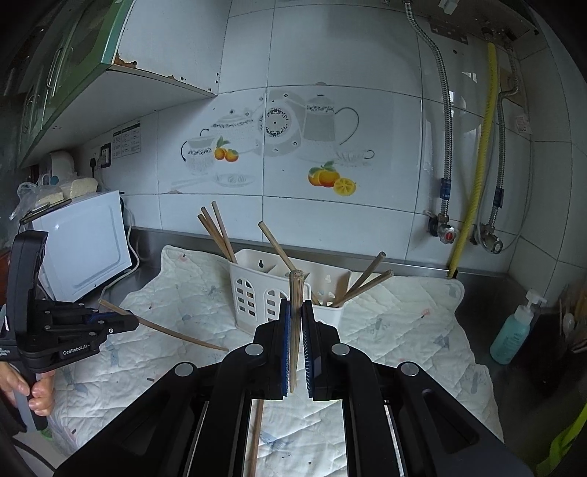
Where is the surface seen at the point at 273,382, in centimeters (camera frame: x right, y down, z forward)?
(-0.7, 4.5, 6.7)

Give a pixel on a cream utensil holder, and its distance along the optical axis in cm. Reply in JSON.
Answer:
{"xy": [263, 292], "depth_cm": 34.2}

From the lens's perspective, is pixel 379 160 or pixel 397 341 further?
pixel 379 160

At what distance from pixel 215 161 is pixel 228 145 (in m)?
0.052

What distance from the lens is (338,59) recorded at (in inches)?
13.30

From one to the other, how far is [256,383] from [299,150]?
445 millimetres

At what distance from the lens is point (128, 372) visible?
25.7 centimetres

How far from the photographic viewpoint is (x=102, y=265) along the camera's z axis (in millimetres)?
468

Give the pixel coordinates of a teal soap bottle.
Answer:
[513,331]

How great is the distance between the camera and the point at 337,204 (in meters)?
0.457

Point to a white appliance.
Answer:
(84, 242)

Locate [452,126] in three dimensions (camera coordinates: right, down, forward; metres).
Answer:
(0.332, -0.258, 0.329)

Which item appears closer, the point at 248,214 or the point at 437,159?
the point at 437,159

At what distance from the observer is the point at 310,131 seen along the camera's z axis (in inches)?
16.31

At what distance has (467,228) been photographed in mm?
377

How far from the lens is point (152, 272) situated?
1.957 feet

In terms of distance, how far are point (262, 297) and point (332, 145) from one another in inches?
12.56

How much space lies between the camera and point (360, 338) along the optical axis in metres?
0.389

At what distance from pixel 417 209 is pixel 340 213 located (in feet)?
0.551
